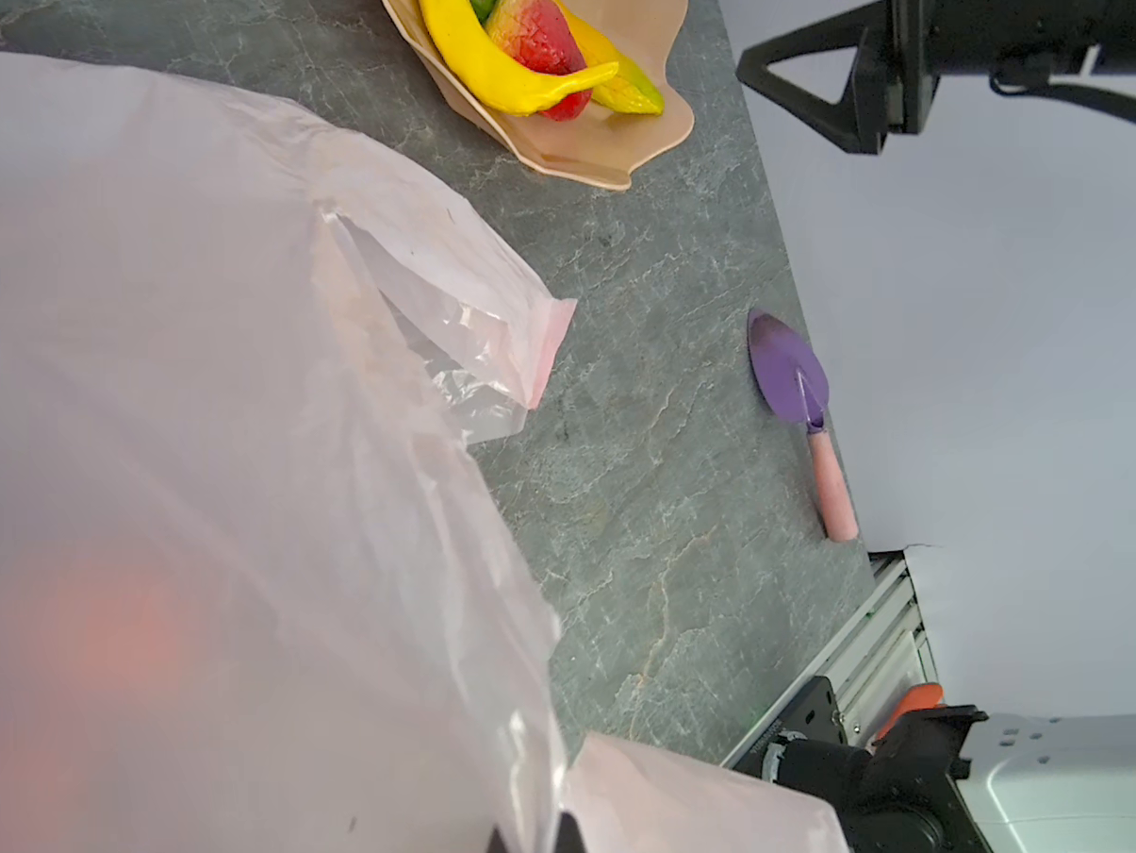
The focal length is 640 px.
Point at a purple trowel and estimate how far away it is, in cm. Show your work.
Location: (789, 374)
Opposite edges: (759, 310), (855, 518)
Apparent size = √((855 - 759)² + (518 - 310)²) = 229 px
Actual size ≈ 19.9 cm
Depth = focal length · actual size / apparent size = 640 · 19.9 / 229 = 55.6 cm
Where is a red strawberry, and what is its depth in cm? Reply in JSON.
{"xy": [525, 24], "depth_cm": 35.2}
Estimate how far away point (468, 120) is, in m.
0.384
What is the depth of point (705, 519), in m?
0.477
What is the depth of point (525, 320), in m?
0.277
